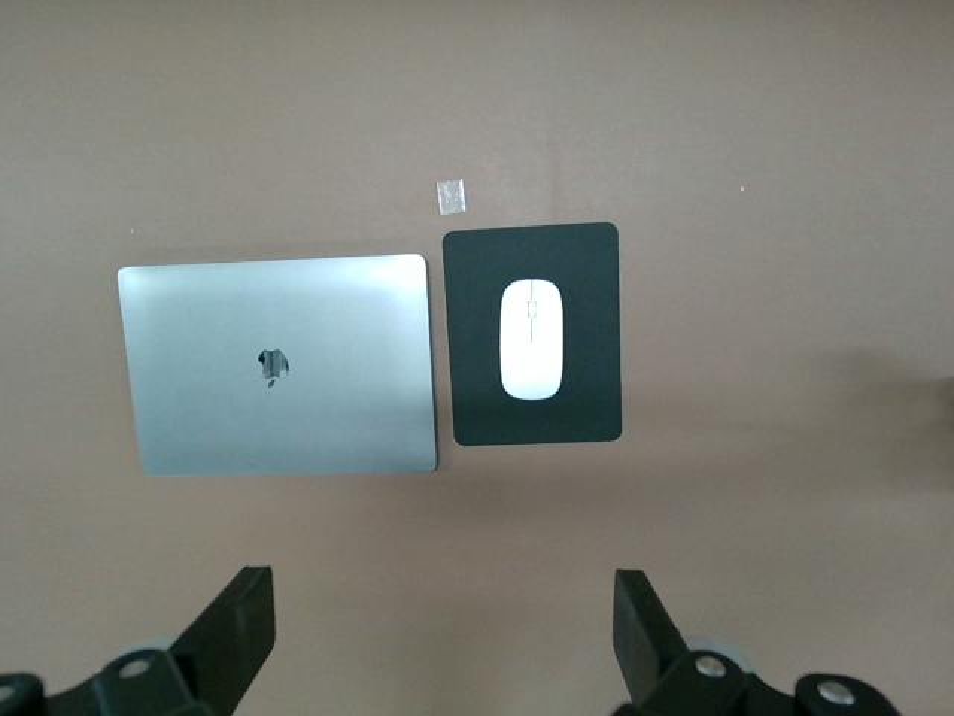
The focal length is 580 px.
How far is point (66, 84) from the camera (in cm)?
54.1
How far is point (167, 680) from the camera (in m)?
0.103
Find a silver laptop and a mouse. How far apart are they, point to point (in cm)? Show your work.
Silver laptop: pixel (273, 366), depth ≈ 56.1 cm
Mouse: pixel (531, 302), depth ≈ 54.5 cm
Offset in the image plane ≈ 25.6 cm
Depth offset = 56.1 - 54.5 = 1.6 cm
Straight-line distance = sqrt(offset in the image plane^2 + depth offset^2) = sqrt(25.6^2 + 1.6^2) = 25.6 cm
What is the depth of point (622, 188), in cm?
52.7
